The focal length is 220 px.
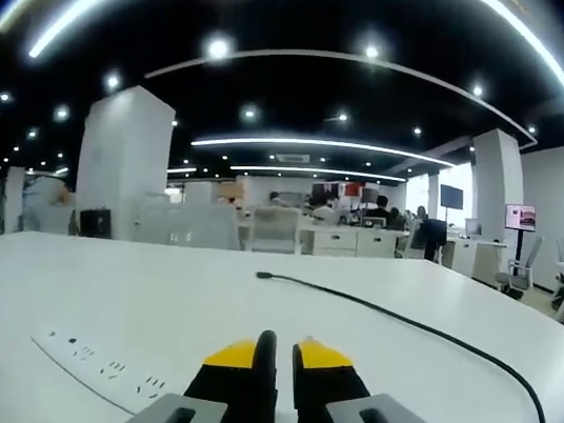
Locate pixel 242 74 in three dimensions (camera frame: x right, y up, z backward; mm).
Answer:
(-555, 2045, -2804)

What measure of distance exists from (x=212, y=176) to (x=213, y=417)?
565.9 centimetres

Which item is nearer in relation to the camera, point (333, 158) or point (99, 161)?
point (99, 161)

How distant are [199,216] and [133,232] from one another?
2.037 metres

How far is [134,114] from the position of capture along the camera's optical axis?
212.7cm

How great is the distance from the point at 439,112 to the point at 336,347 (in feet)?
13.927

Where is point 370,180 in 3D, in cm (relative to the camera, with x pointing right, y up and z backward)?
(237.5, 86.9, -562.2)

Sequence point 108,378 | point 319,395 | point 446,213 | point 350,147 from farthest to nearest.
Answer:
point 350,147
point 446,213
point 108,378
point 319,395

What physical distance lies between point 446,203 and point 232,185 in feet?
10.584

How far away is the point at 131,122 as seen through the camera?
210.5cm

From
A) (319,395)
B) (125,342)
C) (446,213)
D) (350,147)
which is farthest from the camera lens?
(350,147)

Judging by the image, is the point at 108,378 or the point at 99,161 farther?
the point at 99,161

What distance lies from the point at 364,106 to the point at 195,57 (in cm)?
280.2

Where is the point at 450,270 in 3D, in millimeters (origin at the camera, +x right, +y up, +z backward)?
(538, -170, -539)

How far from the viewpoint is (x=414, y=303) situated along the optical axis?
1.020ft

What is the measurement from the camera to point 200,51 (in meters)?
2.120

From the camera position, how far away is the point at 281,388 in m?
0.135

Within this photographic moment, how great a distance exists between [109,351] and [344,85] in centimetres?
365.3

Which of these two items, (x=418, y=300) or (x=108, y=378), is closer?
(x=108, y=378)

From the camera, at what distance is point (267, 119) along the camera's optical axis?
4.278 meters

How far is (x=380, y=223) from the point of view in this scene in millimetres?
2912

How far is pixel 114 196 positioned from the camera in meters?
2.070

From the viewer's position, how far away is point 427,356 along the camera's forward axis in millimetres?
161
